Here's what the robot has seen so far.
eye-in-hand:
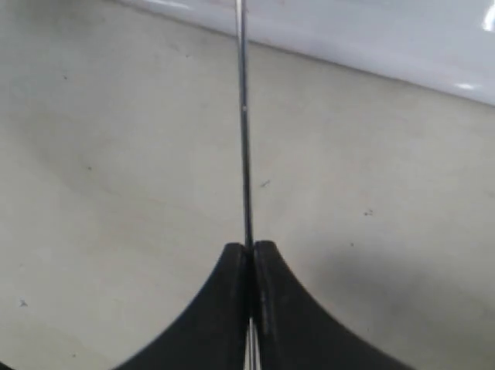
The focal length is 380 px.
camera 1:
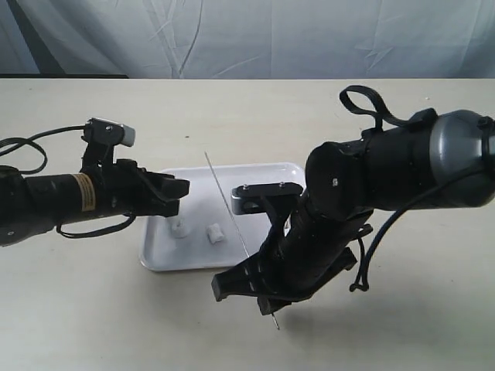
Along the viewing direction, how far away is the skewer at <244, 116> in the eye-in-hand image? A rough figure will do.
14 centimeters.
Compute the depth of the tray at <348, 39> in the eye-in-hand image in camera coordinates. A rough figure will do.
12 centimeters.
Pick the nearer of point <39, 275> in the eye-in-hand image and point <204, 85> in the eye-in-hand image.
Point <204, 85> in the eye-in-hand image.
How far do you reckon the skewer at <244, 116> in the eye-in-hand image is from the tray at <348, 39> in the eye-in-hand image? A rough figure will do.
4 centimeters.
